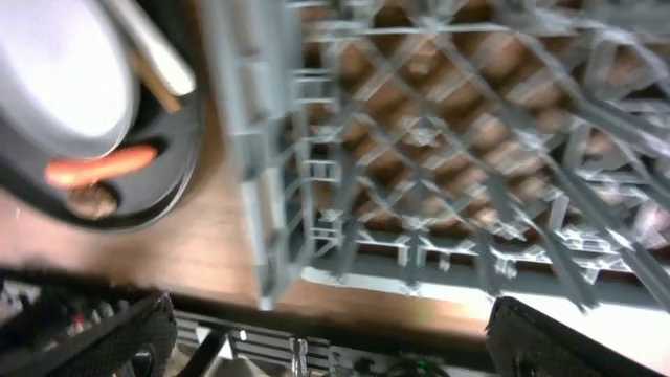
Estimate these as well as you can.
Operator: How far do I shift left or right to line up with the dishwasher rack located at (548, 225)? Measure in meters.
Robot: Measured left/right from the fingertips, the dishwasher rack located at (548, 225) sits 0.176 m to the right.
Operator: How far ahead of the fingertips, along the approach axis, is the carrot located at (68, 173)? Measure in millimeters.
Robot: Projected onto the approach axis, the distance from the fingertips to the carrot located at (68, 173) comes to 256 mm.
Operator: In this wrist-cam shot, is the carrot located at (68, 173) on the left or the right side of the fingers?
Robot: To grasp the carrot located at (68, 173), the jaws have to slide left.
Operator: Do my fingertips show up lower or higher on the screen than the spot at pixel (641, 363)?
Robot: The fingertips are higher in the image.
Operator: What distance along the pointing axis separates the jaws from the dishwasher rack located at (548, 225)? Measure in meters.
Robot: The approach-axis offset between the TCP and the dishwasher rack located at (548, 225) is 0.167 m.
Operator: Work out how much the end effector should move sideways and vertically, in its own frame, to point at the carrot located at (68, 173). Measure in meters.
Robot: Aligning the claw with the carrot located at (68, 173) in the gripper's frame takes 0.280 m to the left and 0.063 m down.
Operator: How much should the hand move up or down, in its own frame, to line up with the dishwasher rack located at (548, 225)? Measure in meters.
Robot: The gripper's vertical error to the dishwasher rack located at (548, 225), expressed in its own frame, is 0.072 m down.
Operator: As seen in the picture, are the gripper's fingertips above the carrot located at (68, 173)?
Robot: No.
